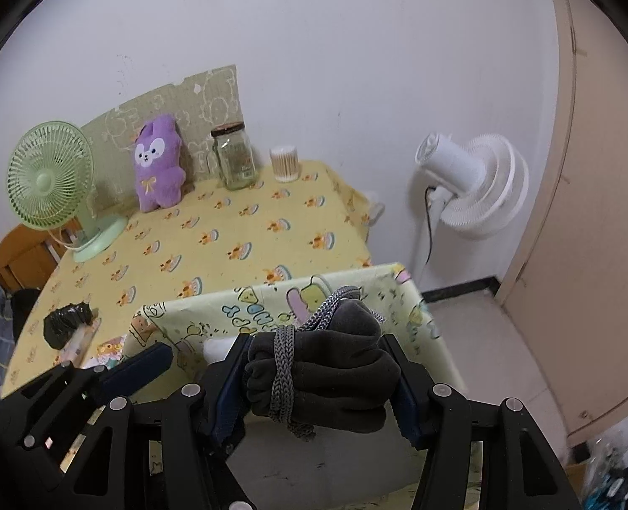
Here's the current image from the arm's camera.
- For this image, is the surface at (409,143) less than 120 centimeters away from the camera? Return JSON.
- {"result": true}
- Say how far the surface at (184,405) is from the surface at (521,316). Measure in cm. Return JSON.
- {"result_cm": 135.5}
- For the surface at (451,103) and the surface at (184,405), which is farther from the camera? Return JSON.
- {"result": "surface at (451,103)"}
